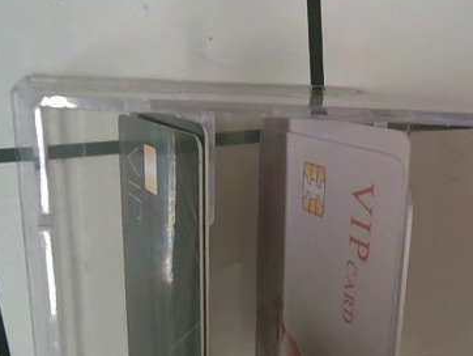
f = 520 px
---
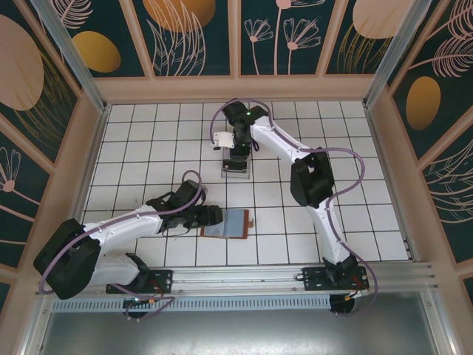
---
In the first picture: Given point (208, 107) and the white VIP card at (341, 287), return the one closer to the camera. white VIP card at (341, 287)
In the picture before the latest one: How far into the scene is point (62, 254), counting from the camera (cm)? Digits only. 15.7
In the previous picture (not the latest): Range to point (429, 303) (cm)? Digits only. 16.9
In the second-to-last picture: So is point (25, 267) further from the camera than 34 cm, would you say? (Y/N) N.
